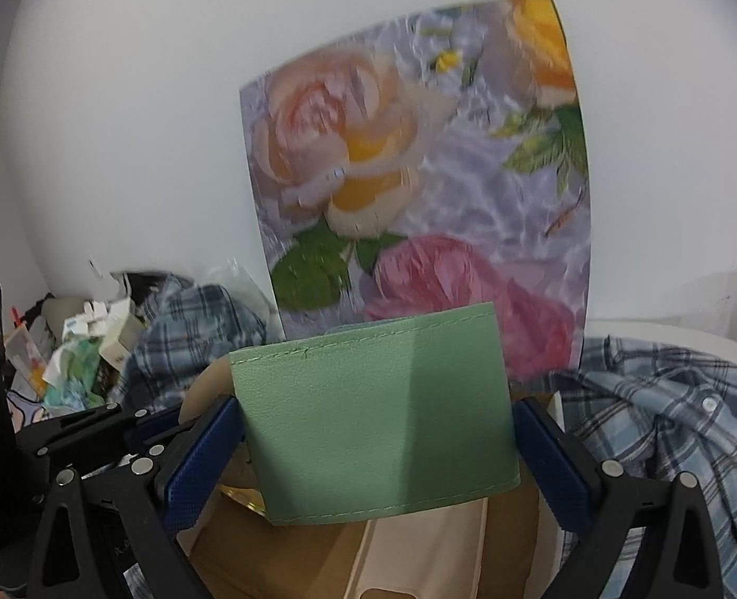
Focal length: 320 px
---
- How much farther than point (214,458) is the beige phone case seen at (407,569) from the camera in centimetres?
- roughly 5.5 cm
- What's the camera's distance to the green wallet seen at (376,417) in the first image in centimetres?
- roughly 10.2 cm
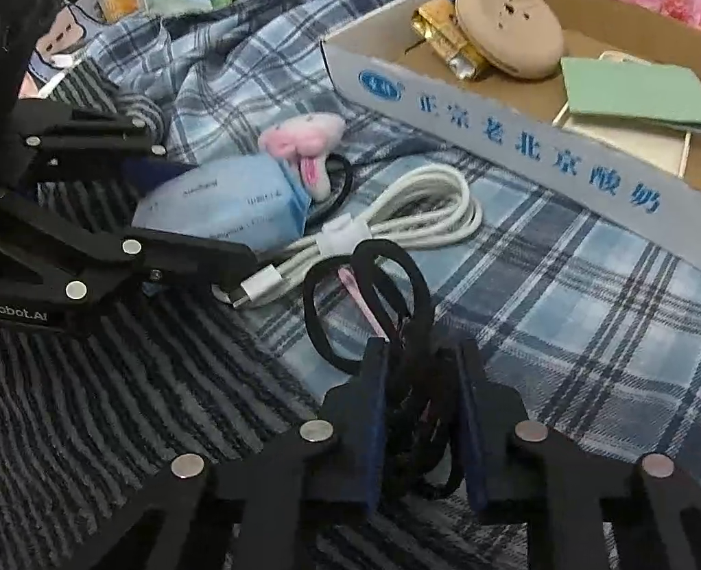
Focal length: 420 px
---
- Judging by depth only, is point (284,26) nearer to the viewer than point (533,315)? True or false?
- false
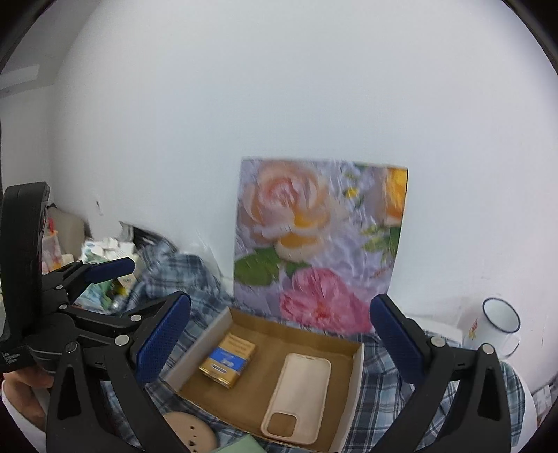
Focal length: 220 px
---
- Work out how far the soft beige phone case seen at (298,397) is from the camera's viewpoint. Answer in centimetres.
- roughly 23.5 cm
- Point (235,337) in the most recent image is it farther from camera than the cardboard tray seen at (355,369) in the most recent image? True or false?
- true
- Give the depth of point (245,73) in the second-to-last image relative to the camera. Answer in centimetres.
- roughly 30.7 cm
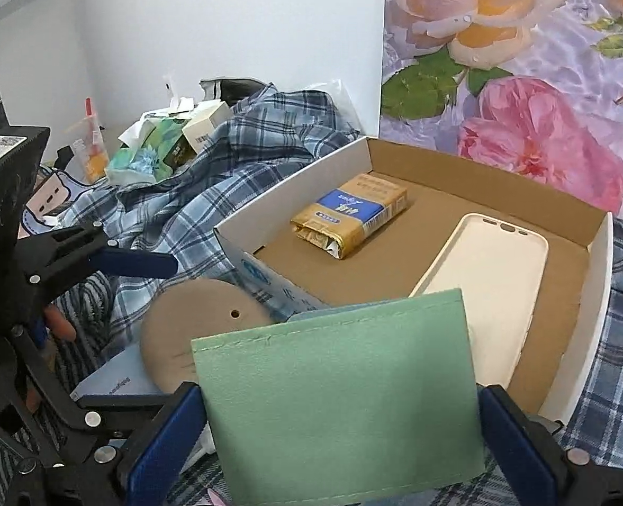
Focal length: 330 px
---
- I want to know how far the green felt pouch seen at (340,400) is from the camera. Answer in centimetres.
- roughly 9.6 cm
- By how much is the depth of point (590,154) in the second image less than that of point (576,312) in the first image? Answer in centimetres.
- 5.6 cm
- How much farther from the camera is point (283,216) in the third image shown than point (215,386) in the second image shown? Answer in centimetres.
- 23.2 cm
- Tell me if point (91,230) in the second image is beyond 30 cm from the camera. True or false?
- false
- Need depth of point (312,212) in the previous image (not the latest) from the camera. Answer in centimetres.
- roughly 34.8 cm
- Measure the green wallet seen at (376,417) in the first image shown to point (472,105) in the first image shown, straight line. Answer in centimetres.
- roughly 19.9 cm
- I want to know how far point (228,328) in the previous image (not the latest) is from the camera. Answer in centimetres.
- roughly 35.3 cm
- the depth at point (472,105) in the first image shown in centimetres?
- roughly 18.1 cm
